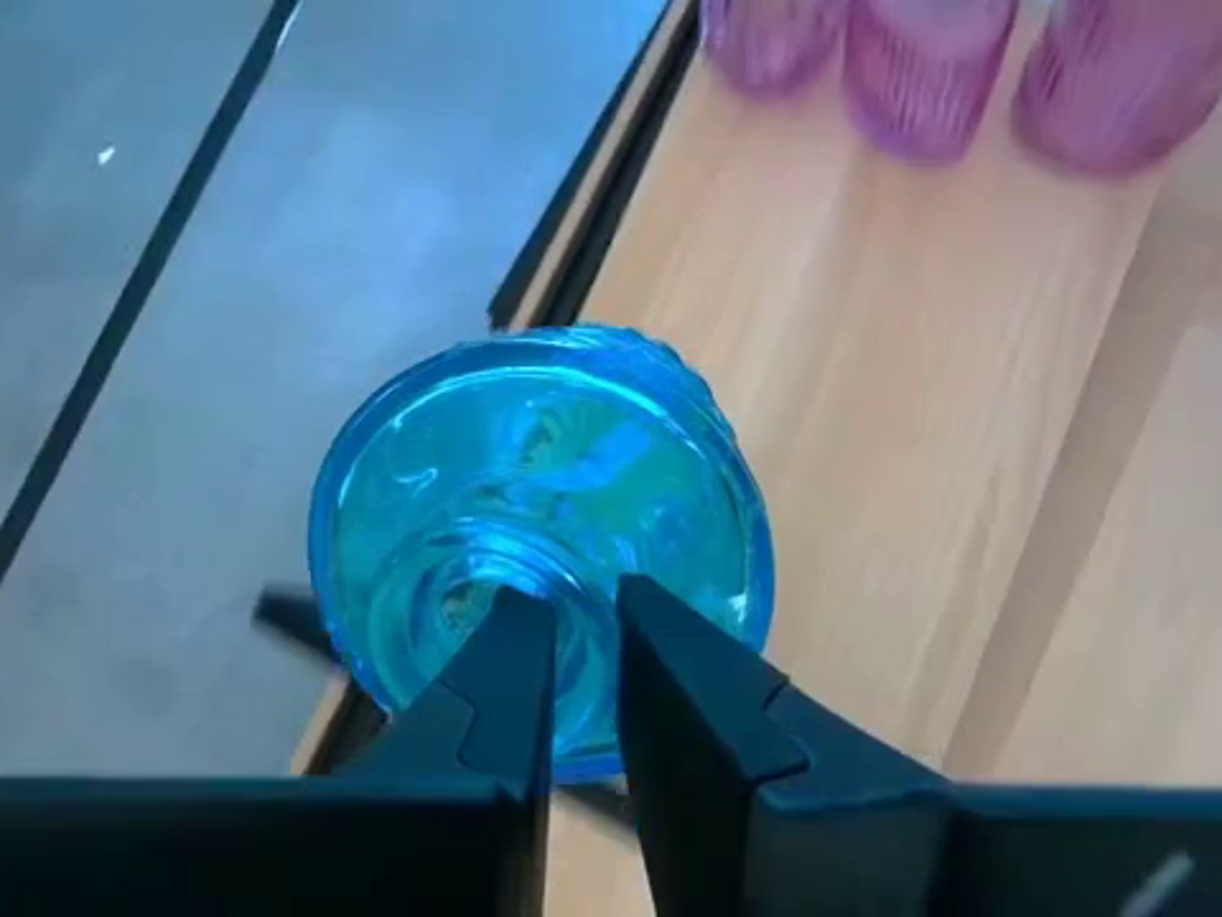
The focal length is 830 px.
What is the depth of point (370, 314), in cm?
145.1
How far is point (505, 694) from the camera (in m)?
0.072
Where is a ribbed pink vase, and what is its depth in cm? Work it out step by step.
Position in the image: (927, 47)
Edges: (843, 80), (994, 80)
Span in pixels = 994 - 843 = 151 px
Actual span ≈ 5.7 cm
Depth = focal length * actual span / span in pixels = 830 * 5.7 / 151 = 31.3 cm
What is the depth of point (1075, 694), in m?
0.318
